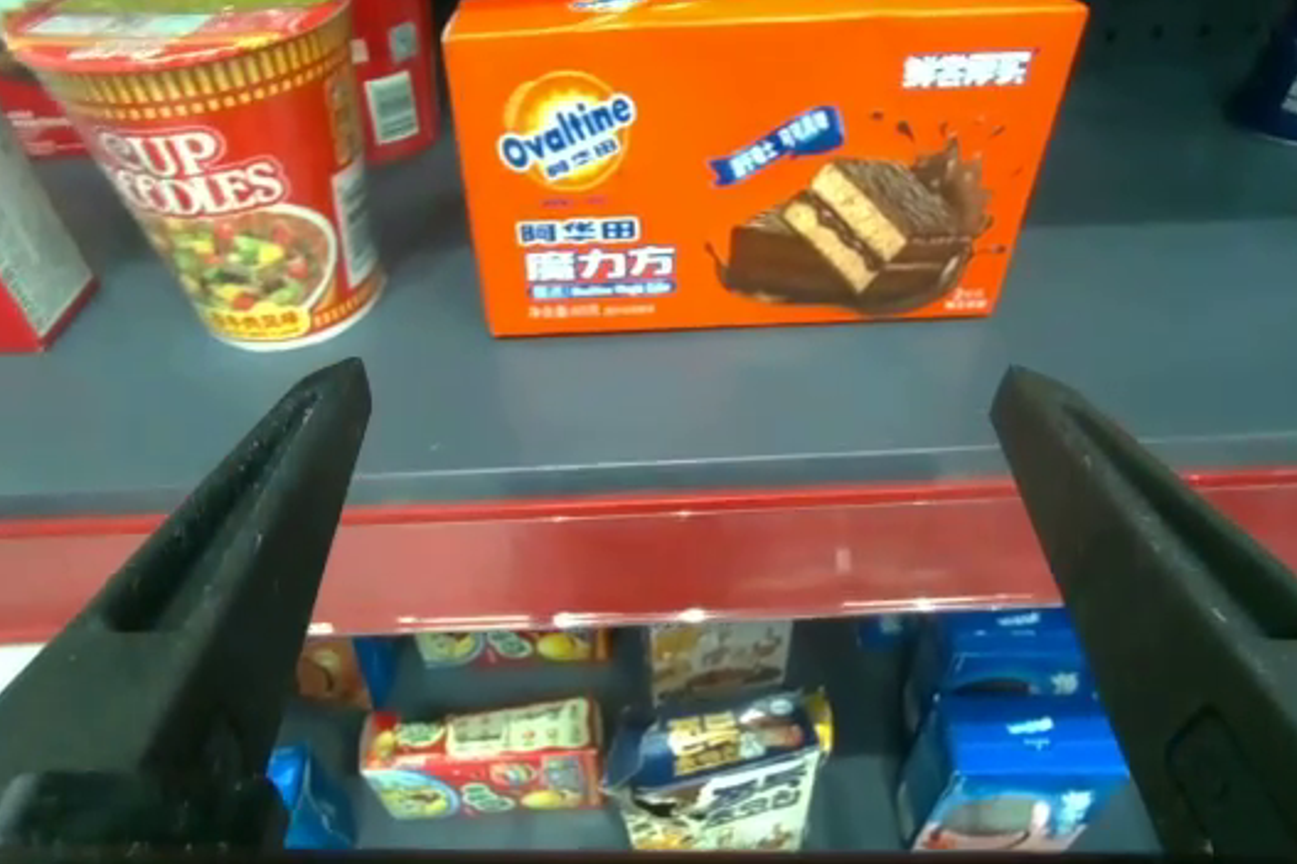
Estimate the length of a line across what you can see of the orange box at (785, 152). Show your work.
Physical size ≈ 17.0 cm
Edge pixels: (464, 166), (1044, 142)
Size in pixels = √((1044 - 464)² + (166 - 142)²) = 580 px
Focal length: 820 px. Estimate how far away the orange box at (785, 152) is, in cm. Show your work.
Depth = focal length × physical size / size in pixels = 820 × 17.0 / 580 = 24.0 cm
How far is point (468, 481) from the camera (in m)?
0.237
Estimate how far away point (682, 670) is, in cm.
58.9
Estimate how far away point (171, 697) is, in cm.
7.1
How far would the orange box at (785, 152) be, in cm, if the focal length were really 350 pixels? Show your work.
Depth = focal length × physical size / size in pixels = 350 × 17.0 / 580 = 10.3 cm
